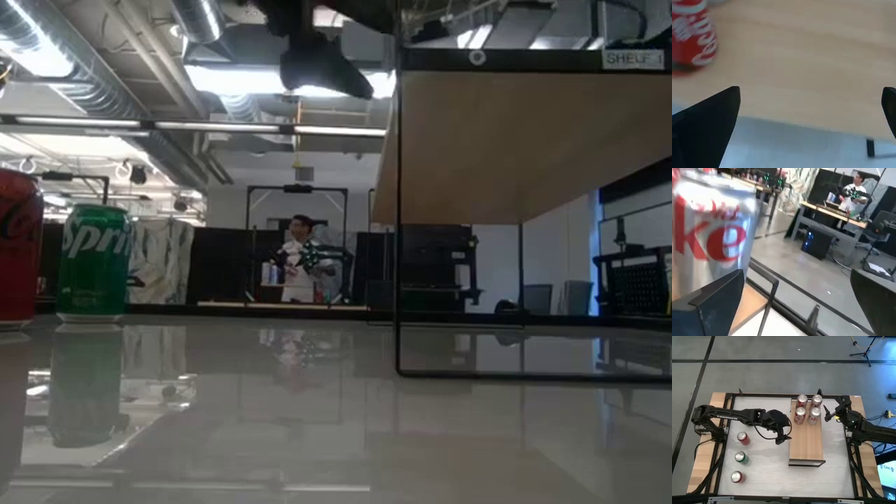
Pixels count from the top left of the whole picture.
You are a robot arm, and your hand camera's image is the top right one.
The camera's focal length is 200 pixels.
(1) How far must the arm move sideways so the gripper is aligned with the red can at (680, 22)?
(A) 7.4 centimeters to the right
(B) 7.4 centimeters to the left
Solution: B
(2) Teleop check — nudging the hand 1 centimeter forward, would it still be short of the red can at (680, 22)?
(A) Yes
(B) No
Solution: A
